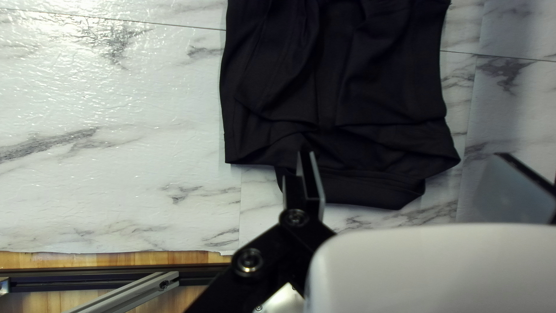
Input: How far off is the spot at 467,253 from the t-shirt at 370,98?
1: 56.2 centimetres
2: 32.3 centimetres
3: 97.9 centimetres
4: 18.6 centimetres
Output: 2
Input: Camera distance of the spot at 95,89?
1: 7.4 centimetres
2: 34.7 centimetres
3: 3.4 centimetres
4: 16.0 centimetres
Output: 2
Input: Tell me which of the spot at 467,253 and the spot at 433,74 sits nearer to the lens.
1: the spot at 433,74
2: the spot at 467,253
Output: 2
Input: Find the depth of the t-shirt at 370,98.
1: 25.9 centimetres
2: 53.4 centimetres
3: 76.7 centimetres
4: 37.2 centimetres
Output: 4
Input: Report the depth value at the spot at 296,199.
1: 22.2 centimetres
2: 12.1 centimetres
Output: 2
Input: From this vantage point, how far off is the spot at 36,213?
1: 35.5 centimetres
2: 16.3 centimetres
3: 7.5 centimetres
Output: 1
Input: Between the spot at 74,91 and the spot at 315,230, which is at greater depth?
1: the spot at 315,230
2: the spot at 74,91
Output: 2
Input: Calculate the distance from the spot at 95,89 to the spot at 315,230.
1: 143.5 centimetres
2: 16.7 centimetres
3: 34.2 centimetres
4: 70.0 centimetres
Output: 3
